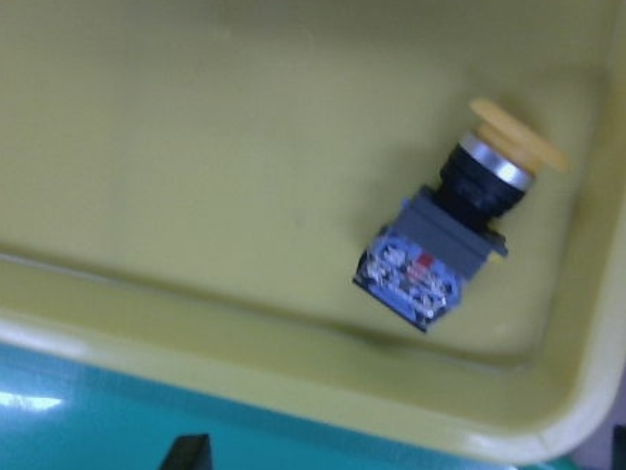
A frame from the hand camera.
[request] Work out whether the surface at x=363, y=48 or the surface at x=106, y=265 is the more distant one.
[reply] Of the pair the surface at x=363, y=48 and the surface at x=106, y=265, the one farther out is the surface at x=106, y=265.
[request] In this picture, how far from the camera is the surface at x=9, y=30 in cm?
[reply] The camera's distance to the surface at x=9, y=30 comes out to 27.0 cm.
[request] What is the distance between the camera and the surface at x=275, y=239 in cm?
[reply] Measured from the camera, the surface at x=275, y=239 is 26.1 cm away.
